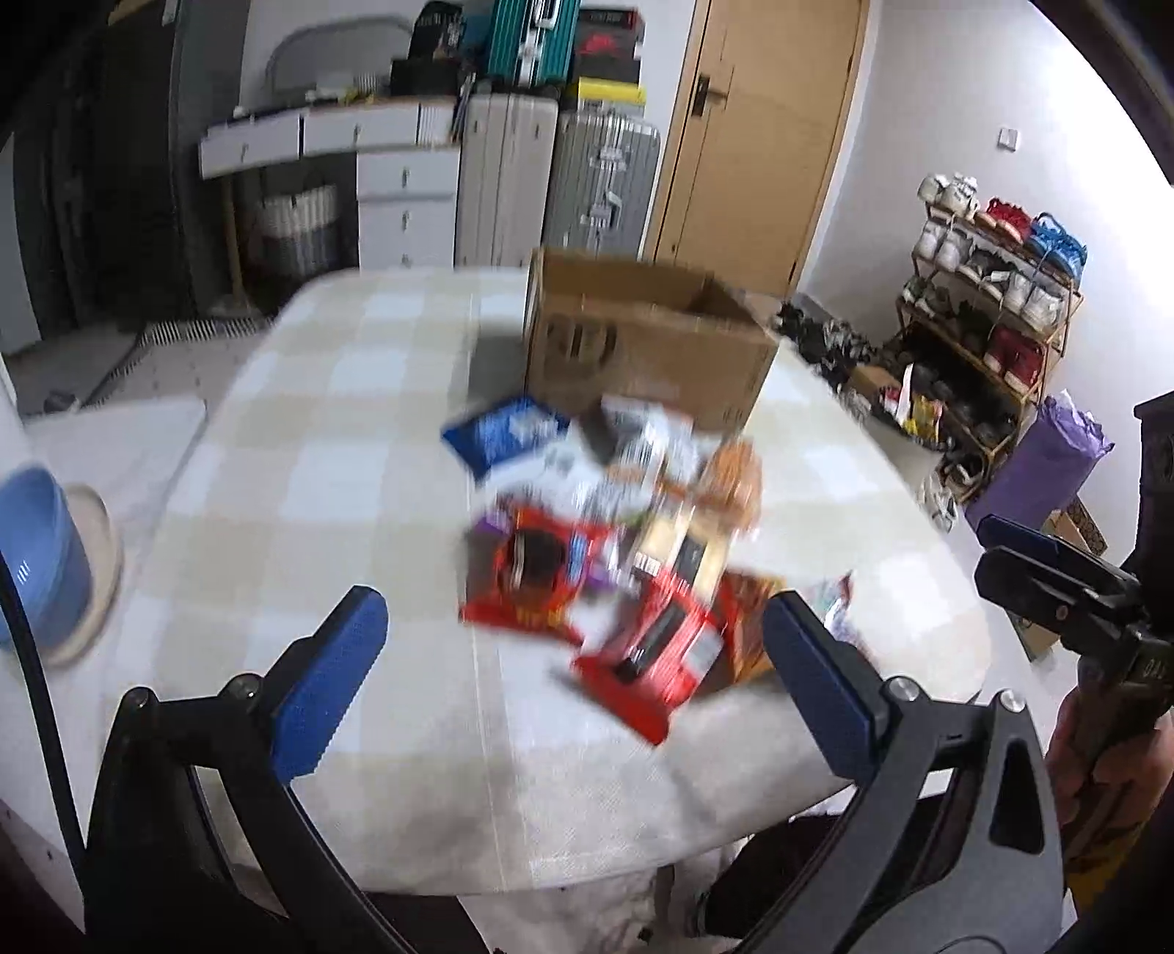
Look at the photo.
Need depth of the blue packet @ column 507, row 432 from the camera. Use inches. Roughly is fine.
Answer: About 14 in.
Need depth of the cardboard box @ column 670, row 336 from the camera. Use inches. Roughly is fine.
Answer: About 14 in.
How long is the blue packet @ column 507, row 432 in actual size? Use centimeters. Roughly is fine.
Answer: 8 cm, roughly.
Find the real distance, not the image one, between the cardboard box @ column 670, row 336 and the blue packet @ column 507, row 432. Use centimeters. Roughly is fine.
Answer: They're about 15 cm apart.
